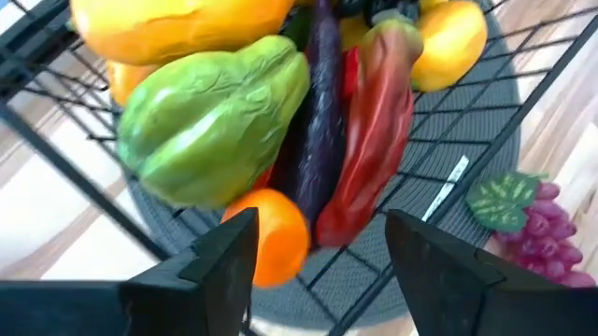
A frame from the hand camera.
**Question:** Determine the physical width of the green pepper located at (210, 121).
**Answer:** 5.9 cm wide.

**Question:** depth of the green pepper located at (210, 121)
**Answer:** Roughly 11.3 cm.

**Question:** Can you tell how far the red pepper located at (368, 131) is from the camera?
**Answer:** Somewhere near 14.5 cm.

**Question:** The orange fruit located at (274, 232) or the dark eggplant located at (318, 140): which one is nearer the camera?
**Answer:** The orange fruit is closer to the camera.

